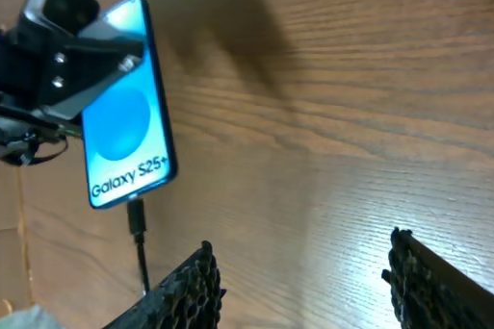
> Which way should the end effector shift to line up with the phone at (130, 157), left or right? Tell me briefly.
Going by the photo, left.
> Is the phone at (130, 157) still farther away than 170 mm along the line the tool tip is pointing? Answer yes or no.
no
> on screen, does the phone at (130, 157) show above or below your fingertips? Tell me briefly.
The phone at (130, 157) appears above the fingertips in the image.
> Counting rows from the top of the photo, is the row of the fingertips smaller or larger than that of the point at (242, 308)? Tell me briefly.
The row number is smaller for the fingertips.
